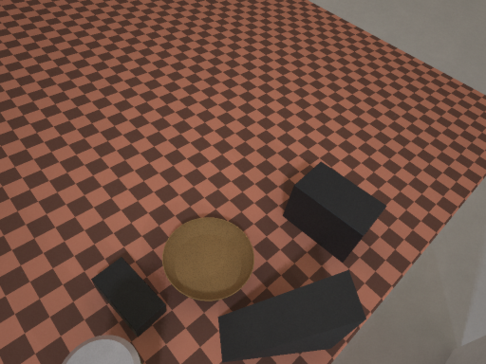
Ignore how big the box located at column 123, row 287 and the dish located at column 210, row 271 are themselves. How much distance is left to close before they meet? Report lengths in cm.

1.8

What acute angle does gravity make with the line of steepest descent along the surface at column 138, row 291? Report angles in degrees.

90

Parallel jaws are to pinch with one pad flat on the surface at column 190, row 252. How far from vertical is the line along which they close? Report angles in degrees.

0

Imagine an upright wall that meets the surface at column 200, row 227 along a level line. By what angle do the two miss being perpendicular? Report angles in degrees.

55

